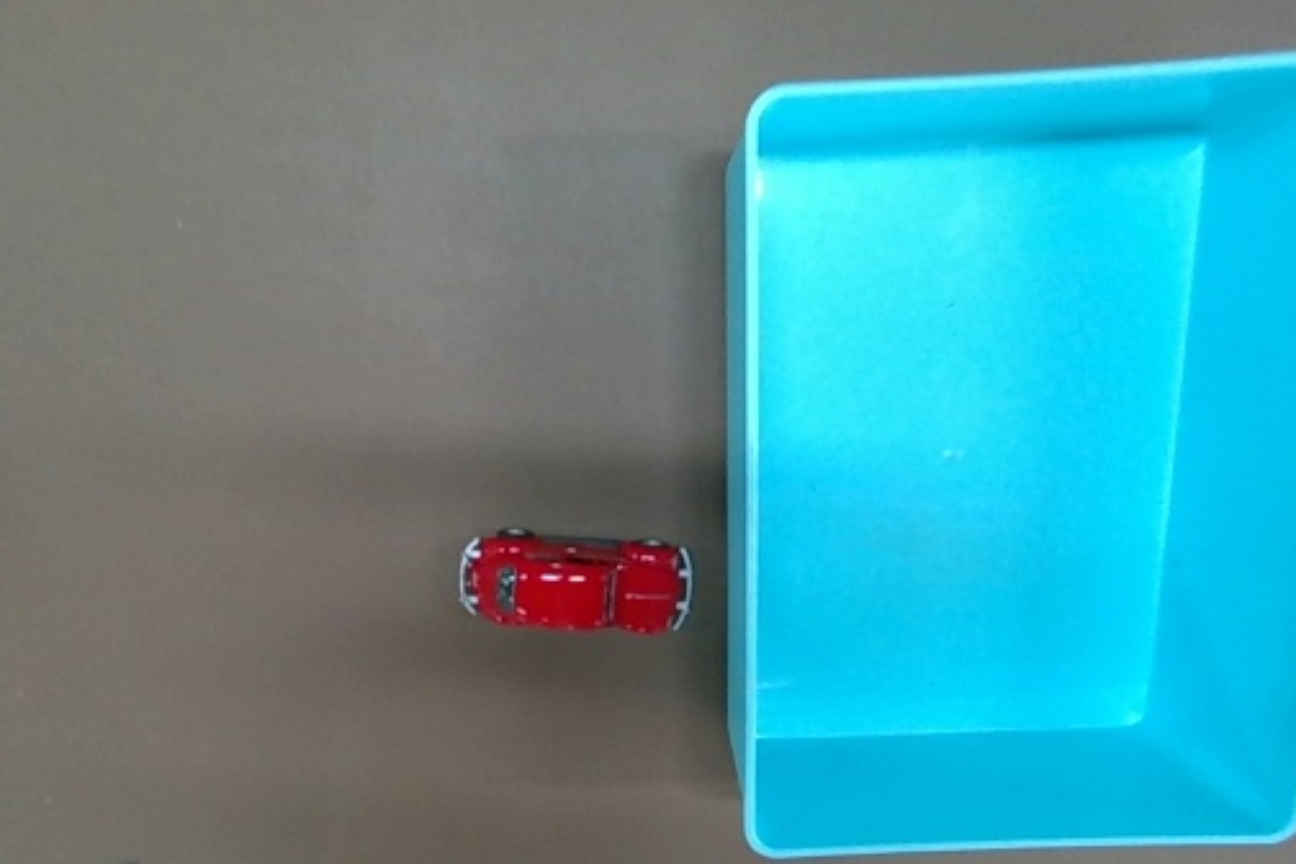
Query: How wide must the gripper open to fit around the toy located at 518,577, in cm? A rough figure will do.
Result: 5 cm
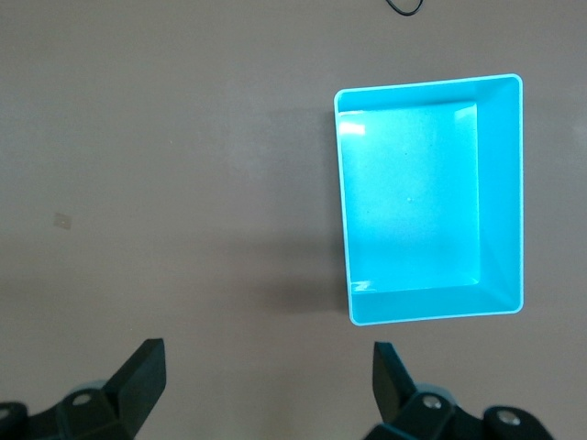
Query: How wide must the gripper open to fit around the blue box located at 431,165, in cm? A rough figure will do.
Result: 25 cm
